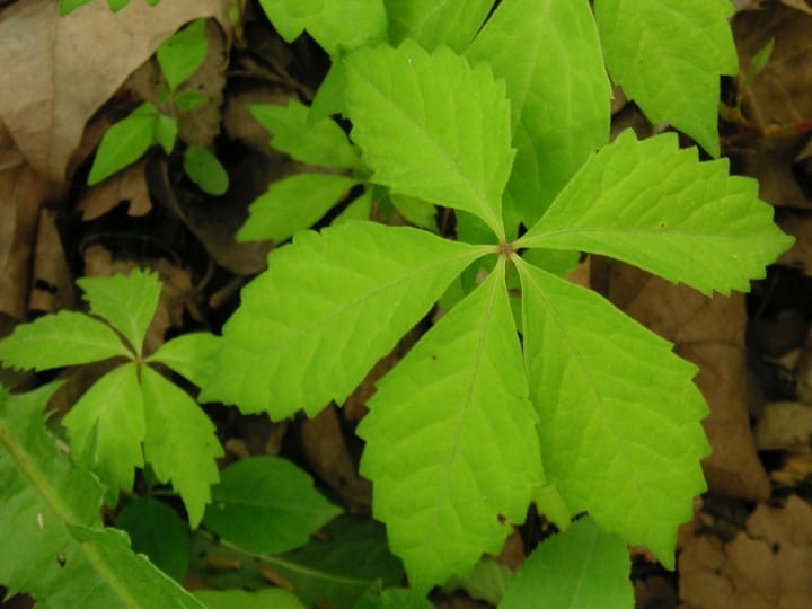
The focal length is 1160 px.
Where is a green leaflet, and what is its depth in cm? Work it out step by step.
Pixel: (455, 441)
Edges: (427, 590), (502, 258)
Span in pixels = sqrt((502 - 427)**2 + (590 - 258)**2) = 340 px
Actual span ~ 8.6 cm
Depth = focal length * actual span / span in pixels = 1160 * 8.6 / 340 = 29.3 cm
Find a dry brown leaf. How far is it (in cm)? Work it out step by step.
Pixel: (714, 362)
Edges: (633, 267), (766, 497)
Span in pixels = sqrt((766 - 633)**2 + (497 - 267)**2) = 266 px
Actual span ~ 8.8 cm
Depth = focal length * actual span / span in pixels = 1160 * 8.8 / 266 = 38.4 cm
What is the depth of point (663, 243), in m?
0.30
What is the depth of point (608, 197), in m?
0.30
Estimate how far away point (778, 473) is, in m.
0.39
